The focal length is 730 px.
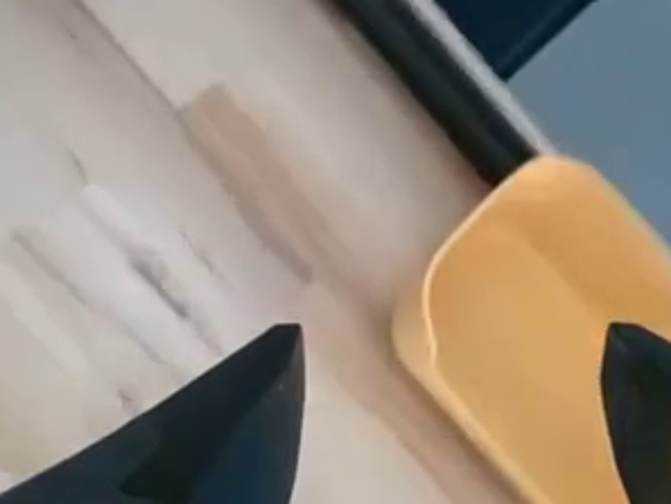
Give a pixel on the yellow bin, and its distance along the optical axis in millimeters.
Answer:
(559, 353), 319 millimeters

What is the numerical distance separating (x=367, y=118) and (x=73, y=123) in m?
0.124

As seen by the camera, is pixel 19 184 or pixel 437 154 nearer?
pixel 19 184

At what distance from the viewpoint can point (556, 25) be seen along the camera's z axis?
84.0cm

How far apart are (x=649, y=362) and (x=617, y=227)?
0.712 feet

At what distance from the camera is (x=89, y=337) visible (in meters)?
0.271

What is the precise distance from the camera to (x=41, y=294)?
0.270 m

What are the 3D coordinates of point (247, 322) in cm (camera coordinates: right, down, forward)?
(-3.4, 2.7, 28.9)

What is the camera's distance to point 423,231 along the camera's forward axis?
0.323 meters

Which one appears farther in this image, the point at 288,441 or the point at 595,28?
the point at 595,28

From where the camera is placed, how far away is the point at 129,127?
29.7 cm

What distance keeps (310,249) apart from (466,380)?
0.085 m

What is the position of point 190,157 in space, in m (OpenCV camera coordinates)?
(-0.058, -0.039, 0.301)

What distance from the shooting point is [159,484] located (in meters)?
0.063

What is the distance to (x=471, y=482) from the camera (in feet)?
0.973

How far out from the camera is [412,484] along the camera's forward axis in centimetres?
29.0

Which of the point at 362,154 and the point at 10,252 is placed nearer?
the point at 10,252

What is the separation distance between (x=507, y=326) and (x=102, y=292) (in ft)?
0.545
